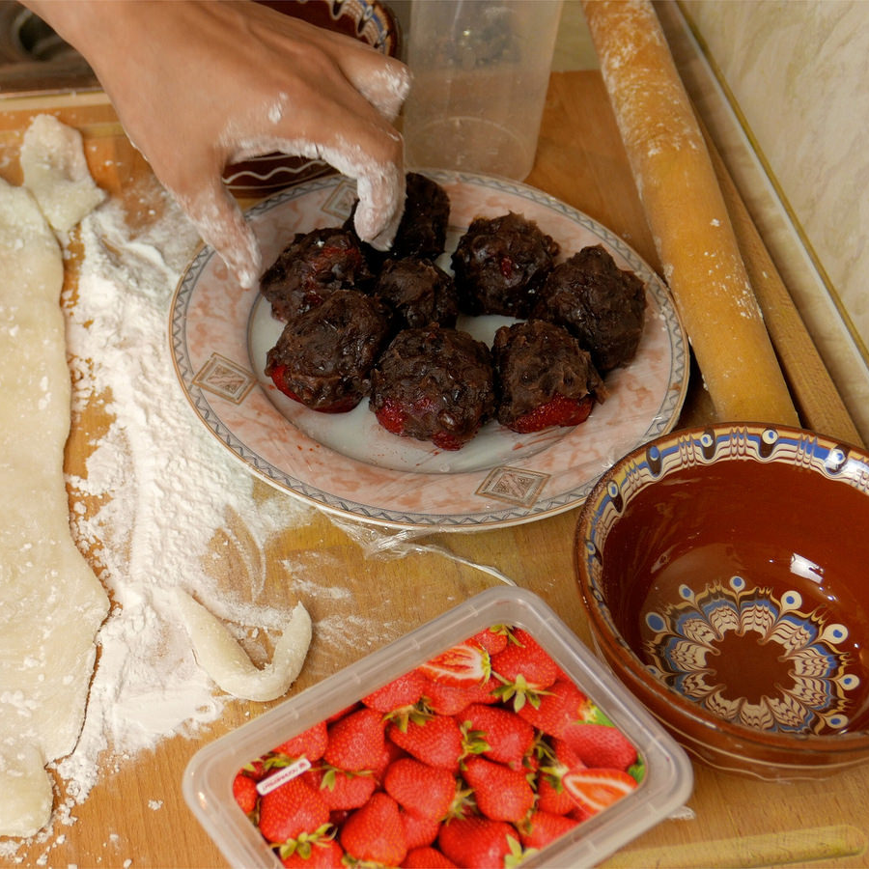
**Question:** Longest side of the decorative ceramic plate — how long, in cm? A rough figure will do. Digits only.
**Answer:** 22

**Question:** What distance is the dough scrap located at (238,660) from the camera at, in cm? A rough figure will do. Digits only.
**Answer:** 53

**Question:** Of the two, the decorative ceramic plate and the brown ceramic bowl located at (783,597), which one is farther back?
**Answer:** decorative ceramic plate

